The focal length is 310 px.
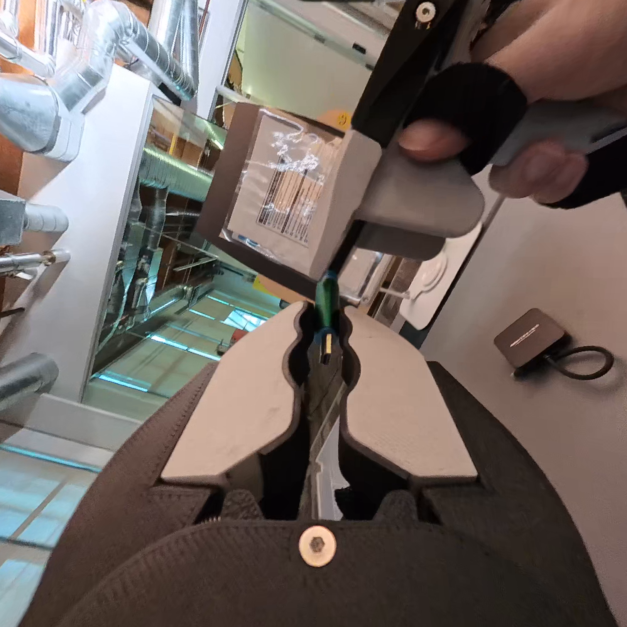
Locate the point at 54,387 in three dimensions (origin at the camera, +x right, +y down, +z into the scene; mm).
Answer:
(-2487, 739, 3095)

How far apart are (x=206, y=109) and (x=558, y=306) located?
424.6 cm

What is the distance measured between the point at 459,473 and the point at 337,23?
4670 mm

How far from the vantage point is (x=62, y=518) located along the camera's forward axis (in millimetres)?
2519

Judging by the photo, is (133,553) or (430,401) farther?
(430,401)

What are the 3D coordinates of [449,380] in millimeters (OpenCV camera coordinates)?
(39, 19, 85)

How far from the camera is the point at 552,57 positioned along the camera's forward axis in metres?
0.10

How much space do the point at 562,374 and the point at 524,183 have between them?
0.26m

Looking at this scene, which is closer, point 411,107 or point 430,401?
point 430,401

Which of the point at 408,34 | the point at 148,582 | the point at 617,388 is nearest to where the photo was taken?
the point at 148,582

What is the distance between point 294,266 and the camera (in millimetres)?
603

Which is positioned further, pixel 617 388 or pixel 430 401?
pixel 617 388

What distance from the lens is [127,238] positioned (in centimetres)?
359.2

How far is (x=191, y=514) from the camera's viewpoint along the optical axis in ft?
0.18

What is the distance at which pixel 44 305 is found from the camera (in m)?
2.90

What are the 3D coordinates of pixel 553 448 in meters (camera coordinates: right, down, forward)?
(0.228, 0.128, 0.275)

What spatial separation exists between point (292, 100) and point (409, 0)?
4929 millimetres

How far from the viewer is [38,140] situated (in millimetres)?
2257

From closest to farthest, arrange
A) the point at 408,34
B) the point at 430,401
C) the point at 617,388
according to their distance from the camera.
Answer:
the point at 430,401 → the point at 408,34 → the point at 617,388

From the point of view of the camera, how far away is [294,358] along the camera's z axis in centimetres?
9.8

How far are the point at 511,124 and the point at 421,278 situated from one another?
58.0 cm

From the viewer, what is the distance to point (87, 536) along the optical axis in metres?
0.05

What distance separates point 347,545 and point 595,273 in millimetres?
395
